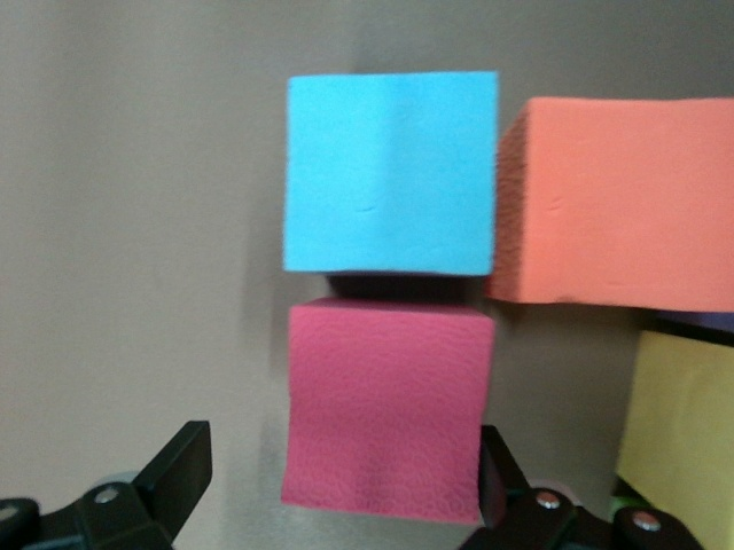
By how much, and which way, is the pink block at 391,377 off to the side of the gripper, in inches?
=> 0.6 in right
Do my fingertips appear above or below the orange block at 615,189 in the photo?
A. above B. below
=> B
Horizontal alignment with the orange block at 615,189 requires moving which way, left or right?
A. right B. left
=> A
